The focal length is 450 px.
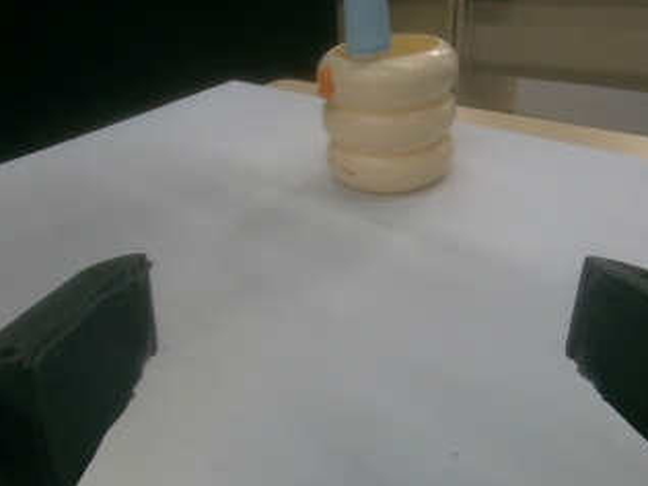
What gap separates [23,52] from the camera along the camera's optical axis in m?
0.572

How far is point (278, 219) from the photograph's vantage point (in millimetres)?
336

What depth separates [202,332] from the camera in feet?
0.811

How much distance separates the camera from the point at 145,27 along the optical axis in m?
0.670

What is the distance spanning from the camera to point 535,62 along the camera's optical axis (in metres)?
1.524

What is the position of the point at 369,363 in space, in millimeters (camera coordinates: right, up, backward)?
(22, -59, -218)

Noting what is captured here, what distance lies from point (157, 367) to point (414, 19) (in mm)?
1672

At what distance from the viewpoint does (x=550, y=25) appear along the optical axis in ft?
4.692

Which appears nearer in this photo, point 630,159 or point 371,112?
point 371,112

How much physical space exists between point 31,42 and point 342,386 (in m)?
0.629

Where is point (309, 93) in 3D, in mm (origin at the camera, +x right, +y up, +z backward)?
(-20, 210, -628)

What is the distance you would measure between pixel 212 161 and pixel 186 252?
0.496ft

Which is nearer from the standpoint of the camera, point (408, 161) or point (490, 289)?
point (490, 289)

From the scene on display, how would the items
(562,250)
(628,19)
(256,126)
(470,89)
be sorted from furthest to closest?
(470,89) → (628,19) → (256,126) → (562,250)

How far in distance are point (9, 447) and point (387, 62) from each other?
0.954 ft

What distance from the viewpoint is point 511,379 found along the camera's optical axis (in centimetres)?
20.2

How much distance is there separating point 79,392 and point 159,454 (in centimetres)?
14.5

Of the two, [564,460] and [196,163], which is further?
[196,163]

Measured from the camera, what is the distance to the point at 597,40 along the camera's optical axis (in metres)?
1.385

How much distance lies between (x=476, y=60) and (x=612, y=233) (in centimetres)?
154.6

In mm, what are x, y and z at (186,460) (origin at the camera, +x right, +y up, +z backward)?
(-58, -91, -186)

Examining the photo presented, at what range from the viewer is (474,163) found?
377mm

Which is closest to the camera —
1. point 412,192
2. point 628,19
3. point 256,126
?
point 412,192
